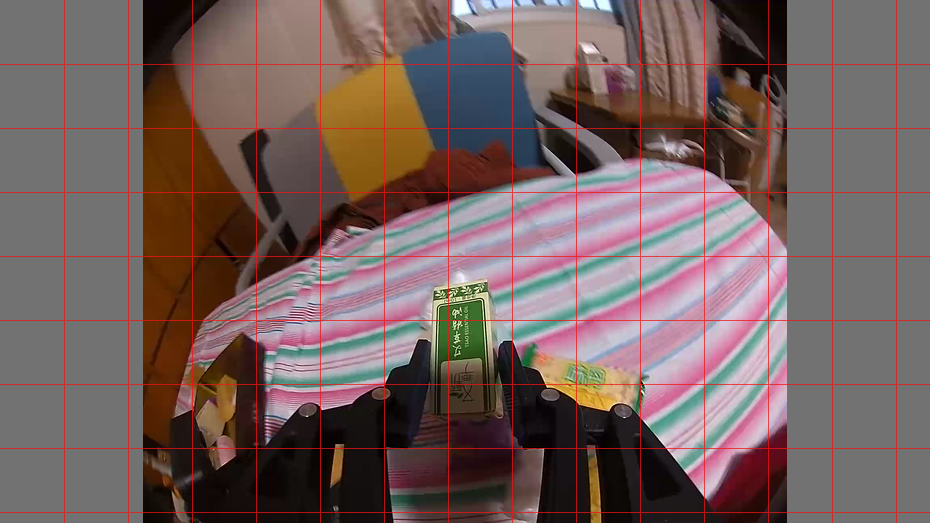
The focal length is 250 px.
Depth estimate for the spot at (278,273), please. 457 mm.
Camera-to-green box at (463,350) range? 112 mm.
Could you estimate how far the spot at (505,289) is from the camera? 256 mm.
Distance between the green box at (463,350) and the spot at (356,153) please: 880 mm.
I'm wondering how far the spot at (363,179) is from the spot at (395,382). 895 mm.
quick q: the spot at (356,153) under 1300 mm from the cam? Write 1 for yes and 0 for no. 1
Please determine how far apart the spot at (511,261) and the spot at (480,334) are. 175 mm.
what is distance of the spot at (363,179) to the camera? 800 mm.
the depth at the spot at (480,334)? 115 mm.
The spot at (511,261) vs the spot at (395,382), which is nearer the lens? The spot at (395,382).
